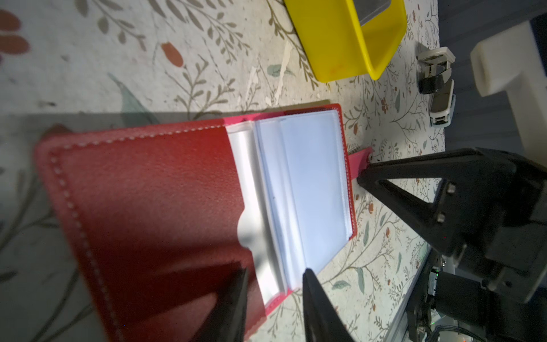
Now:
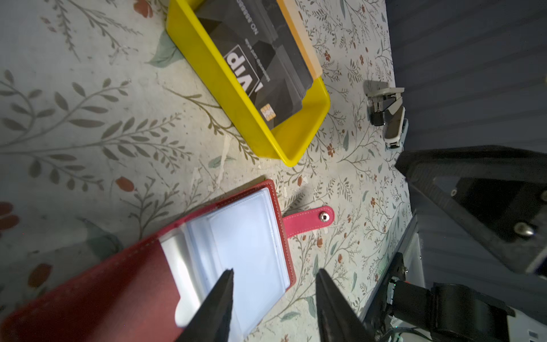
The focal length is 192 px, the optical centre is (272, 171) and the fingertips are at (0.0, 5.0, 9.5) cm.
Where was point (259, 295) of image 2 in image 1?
[324, 237]
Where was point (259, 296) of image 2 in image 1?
[324, 238]
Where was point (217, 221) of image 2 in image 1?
[289, 127]
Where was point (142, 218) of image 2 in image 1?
[190, 109]
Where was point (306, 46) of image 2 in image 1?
out of view
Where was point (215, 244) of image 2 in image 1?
[285, 156]
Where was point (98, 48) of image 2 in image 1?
out of view
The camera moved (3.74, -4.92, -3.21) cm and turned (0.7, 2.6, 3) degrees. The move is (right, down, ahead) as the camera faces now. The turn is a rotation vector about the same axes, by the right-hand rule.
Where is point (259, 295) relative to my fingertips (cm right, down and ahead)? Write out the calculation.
In image 1: (324, 237)
Lens distortion: small
Without the rotation = (324, 237) rotated by (-0.7, -2.6, -3) degrees = (318, 236)
Shift in x = 318 - 259 = 59 px
Pixels from centre = 318 - 272 = 46 px
Depth = (focal length * move right - pixels from centre * move ahead) / shift = (192 * 3.74 - 46 * (-3.21)) / 59 = (718.08 - (-147.66)) / 59 = 865.74 / 59 = 14.7 cm
Right of the camera ~ -1.0 cm
Down from the camera ~ 8.9 cm
From the fingertips = (right, down, depth) - fingertips = (-1.0, 8.9, 14.7) - (0.0, 5.0, 9.5) = (-1.0, 3.9, 5.2) cm
Between the fingers? no
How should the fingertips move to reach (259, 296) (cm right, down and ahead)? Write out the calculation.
In image 1: (324, 238)
Lens distortion: small
Without the rotation = (324, 238) rotated by (-0.7, -2.6, -3) degrees = (318, 237)
Shift in x = 318 - 259 = 59 px
Pixels from centre = 318 - 272 = 46 px
Depth = (focal length * move right - pixels from centre * move ahead) / shift = (192 * 3.74 - 46 * (-3.21)) / 59 = (718.08 - (-147.66)) / 59 = 865.74 / 59 = 14.7 cm
Right of the camera ~ -1.0 cm
Down from the camera ~ 9.0 cm
From the fingertips = (right, down, depth) - fingertips = (-1.0, 9.0, 14.7) - (0.0, 5.0, 9.5) = (-1.0, 4.0, 5.2) cm
Between the fingers? no
